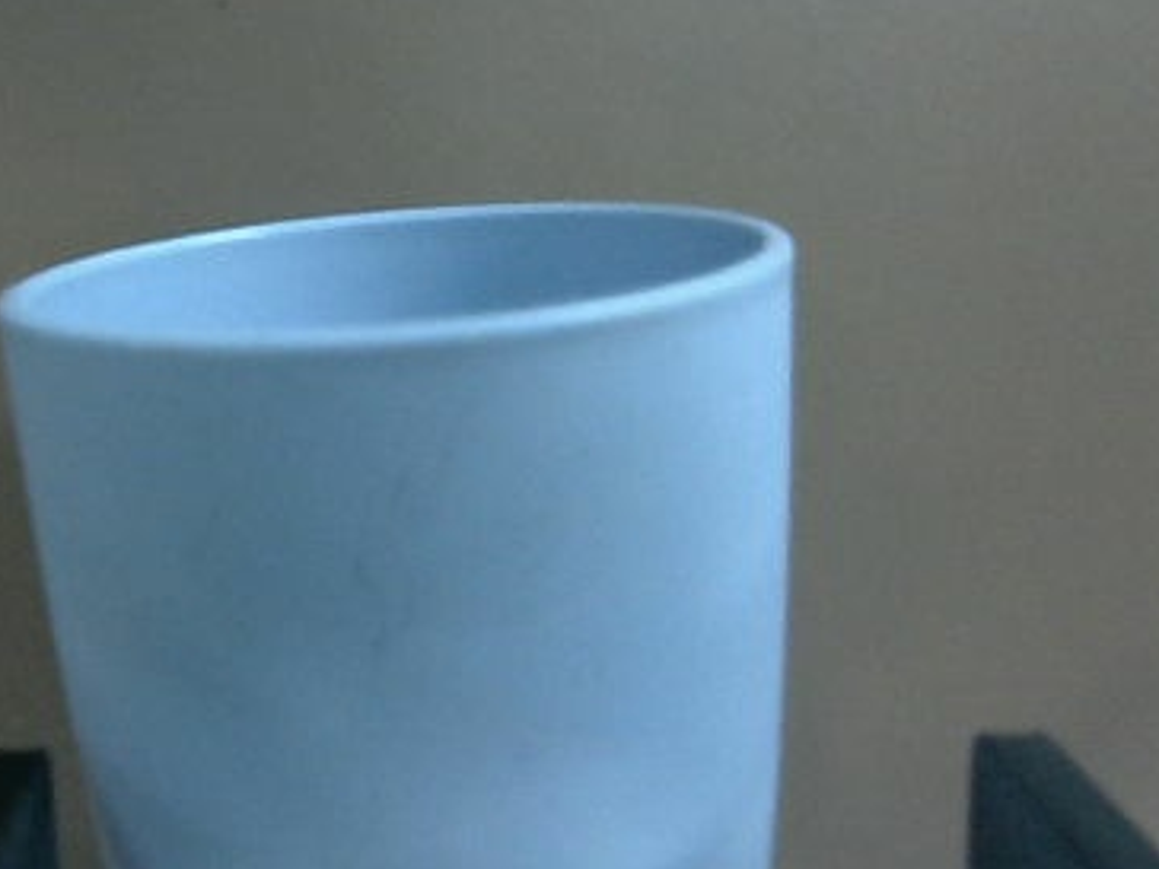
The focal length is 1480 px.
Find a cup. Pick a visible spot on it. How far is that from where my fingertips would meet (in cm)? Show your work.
Where the fingertips would meet: pixel (501, 776), depth: about 16.0 cm
Cup: pixel (409, 494), depth: about 12.4 cm
Forward = object depth - fingertip depth = 12.4 - 16.0 = -3.6 cm
Right of the fingertips: about -1.1 cm
Down from the fingertips: about -3.7 cm
Total distance = sqrt(forward^2 + right^2 + down^2) = sqrt((-3.6)^2 + (-1.1)^2 + (-3.7)^2) = 5.3 cm
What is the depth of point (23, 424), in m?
0.145
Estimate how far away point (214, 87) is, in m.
0.188
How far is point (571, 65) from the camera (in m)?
0.200
